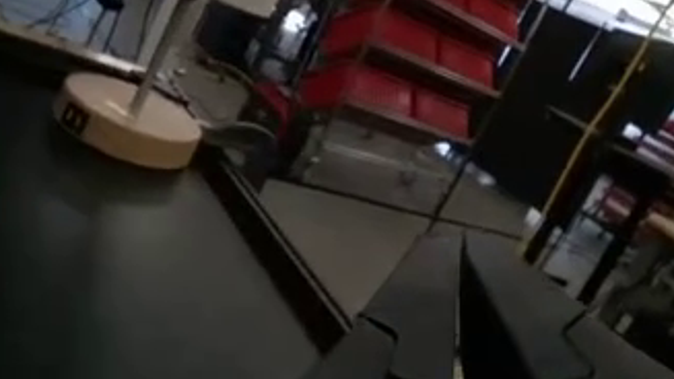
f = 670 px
(1) Which is the closer of the two, pixel column 633, row 204 or pixel column 54, row 163? Answer in a sentence.
Solution: From the camera's viewpoint, the closer of pixel column 633, row 204 and pixel column 54, row 163 is pixel column 54, row 163.
(2) What distance separates pixel column 361, row 147 from the camera, in feet? Answer in a sentence.
Solution: The distance between the lens and pixel column 361, row 147 is 12.7 feet.
(3) In three-dimensional space, how far apart are pixel column 361, row 147 and pixel column 351, row 95, in feet? Answer in a sentence.
Solution: From pixel column 361, row 147 to pixel column 351, row 95 it is 1.3 feet.
(4) How far is pixel column 155, row 336 located from pixel column 656, row 145, in feet? Answer in a sentence.
Solution: Measured in 3D, the distance from pixel column 155, row 336 to pixel column 656, row 145 is 10.0 feet.
(5) Is pixel column 155, row 336 in excess of 3 feet from the lens?
Solution: no
